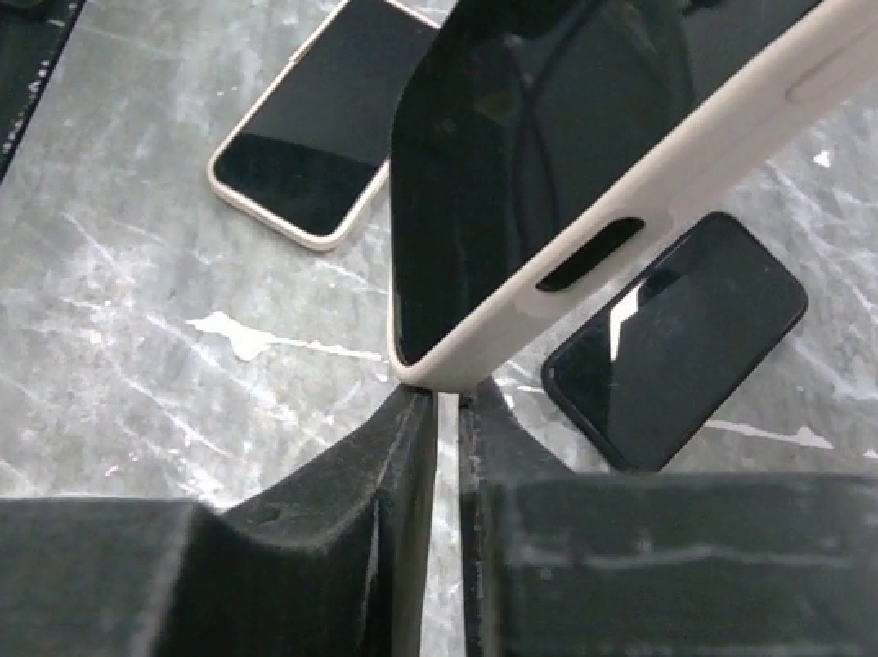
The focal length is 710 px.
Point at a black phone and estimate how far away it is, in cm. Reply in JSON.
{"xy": [659, 357], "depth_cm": 35.7}
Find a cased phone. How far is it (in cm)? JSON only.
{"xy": [659, 35], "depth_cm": 8.3}
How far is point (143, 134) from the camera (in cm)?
35.3
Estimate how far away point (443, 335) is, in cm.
11.2
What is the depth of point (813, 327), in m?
0.39
